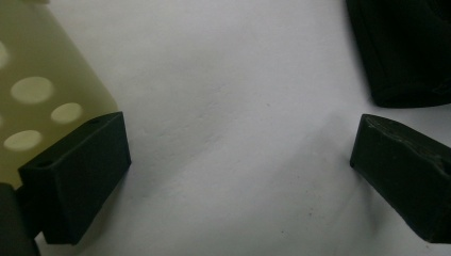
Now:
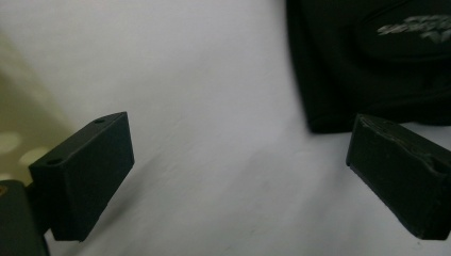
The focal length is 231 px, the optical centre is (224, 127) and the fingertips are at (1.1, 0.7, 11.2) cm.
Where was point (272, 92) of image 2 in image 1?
[328, 59]
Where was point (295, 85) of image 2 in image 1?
[353, 53]
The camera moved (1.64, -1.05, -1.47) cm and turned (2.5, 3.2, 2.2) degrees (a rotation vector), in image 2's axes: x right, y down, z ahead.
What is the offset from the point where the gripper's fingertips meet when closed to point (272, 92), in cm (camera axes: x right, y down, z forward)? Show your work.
Same point in image 1: (328, 59)
Lens distortion: small
Without the rotation = (328, 59) rotated by (-2.5, -3.2, -2.2) degrees = (309, 68)
Shift in x = 309 - 272 = 37 px
Pixels from centre = 309 - 224 = 85 px
Depth = (focal length * move right - pixels from centre * move ahead) / shift = (231 * 1.64 - 85 * (-1.47)) / 37 = (378.84 - (-124.95)) / 37 = 503.79 / 37 = 13.6 cm
Right of the camera = (x - centre x) * depth / focal length = (272 - 224) * 13.6 / 231 = 2.8 cm
Down from the camera = (y - centre y) * depth / focal length = (92 - 127) * 13.6 / 231 = -2.1 cm
Offset = (right, down, depth) - fingertips = (2.8, -2.1, 13.6) - (1.1, 0.7, 11.2) = (1.7, -2.8, 2.4) cm
Between the fingers? no
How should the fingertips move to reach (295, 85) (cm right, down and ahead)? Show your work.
Same point in image 1: (353, 53)
Lens distortion: small
Without the rotation = (353, 53) rotated by (-2.5, -3.2, -2.2) degrees = (332, 61)
Shift in x = 332 - 295 = 37 px
Pixels from centre = 332 - 224 = 108 px
Depth = (focal length * move right - pixels from centre * move ahead) / shift = (231 * 1.64 - 108 * (-1.47)) / 37 = (378.84 - (-158.76)) / 37 = 537.6 / 37 = 14.5 cm
Right of the camera = (x - centre x) * depth / focal length = (295 - 224) * 14.5 / 231 = 4.5 cm
Down from the camera = (y - centre y) * depth / focal length = (85 - 127) * 14.5 / 231 = -2.6 cm
Offset = (right, down, depth) - fingertips = (4.5, -2.6, 14.5) - (1.1, 0.7, 11.2) = (3.4, -3.3, 3.3) cm
Between the fingers? no
